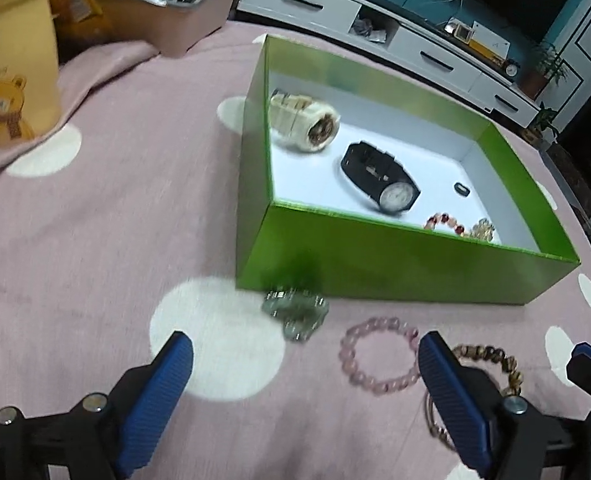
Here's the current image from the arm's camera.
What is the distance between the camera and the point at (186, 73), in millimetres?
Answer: 309mm
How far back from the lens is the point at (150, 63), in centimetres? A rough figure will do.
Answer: 30cm
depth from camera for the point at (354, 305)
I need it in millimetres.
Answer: 210mm
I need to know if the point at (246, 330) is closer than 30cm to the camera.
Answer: yes
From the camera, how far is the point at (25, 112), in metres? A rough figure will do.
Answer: 0.17m
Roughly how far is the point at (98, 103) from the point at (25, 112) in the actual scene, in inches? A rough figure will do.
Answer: 3in
